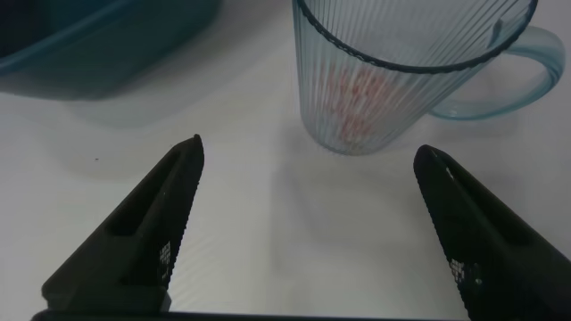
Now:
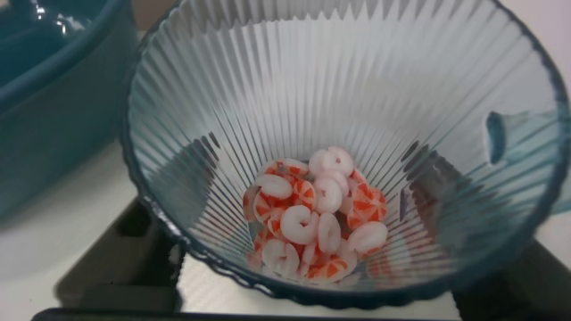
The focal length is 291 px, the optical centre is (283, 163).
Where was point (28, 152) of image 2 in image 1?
[155, 32]
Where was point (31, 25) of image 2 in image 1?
out of view
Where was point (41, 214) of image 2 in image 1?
[147, 87]
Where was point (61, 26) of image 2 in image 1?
out of view
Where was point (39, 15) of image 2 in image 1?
out of view
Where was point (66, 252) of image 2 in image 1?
[168, 115]
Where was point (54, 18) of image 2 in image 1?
out of view
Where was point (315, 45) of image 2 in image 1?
out of view
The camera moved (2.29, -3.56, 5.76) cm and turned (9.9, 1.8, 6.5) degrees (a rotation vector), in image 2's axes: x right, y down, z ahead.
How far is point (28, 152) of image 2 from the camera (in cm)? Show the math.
Match in image 1: (155, 32)
Lens distortion: small
With the camera's turn undone = (155, 32) rotated by (-9.9, -1.8, -6.5) degrees = (141, 102)
Shift in x = 141 - 28 = 113 px
Pixels from centre = 141 - 283 = -142 px
Depth = (focal length * move right - pixels from centre * move ahead) / shift = (291 * 2.29 - (-142) * 5.76) / 113 = (666.39 - (-817.92)) / 113 = 1484.31 / 113 = 13.1 cm
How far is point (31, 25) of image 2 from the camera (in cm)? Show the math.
Match in image 1: out of view, so can't triangulate
Estimated depth: about 21.9 cm
